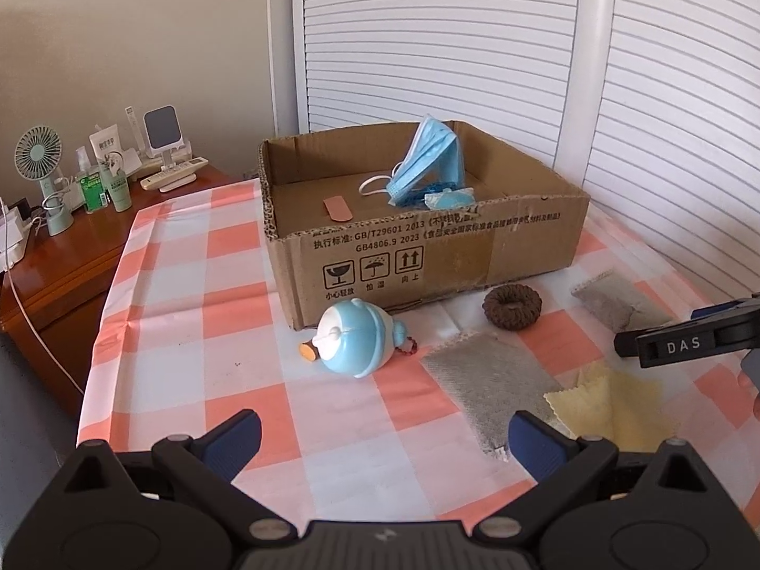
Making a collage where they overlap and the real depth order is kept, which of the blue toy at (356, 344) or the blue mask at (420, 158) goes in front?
the blue toy

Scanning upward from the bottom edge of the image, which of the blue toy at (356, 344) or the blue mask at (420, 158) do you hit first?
the blue toy

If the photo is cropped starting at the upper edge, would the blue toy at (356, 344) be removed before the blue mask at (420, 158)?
no

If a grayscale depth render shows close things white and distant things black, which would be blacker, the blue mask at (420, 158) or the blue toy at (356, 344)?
the blue mask

